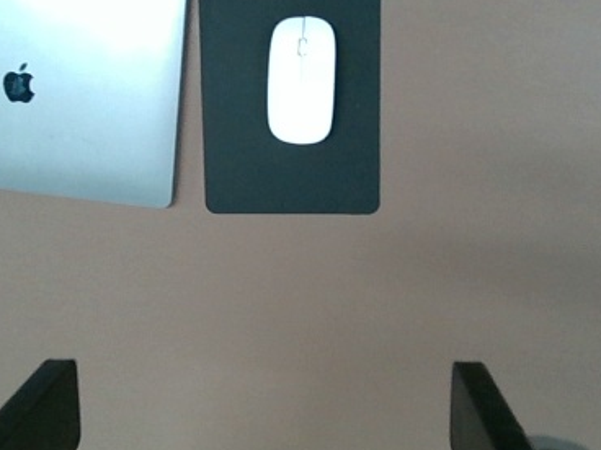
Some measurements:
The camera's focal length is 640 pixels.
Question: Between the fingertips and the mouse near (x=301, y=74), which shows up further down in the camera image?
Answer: the fingertips

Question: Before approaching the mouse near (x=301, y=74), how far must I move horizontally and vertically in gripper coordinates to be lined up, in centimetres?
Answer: right 0.7 cm, up 9.9 cm

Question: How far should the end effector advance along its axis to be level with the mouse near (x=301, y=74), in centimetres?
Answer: 40.5 cm

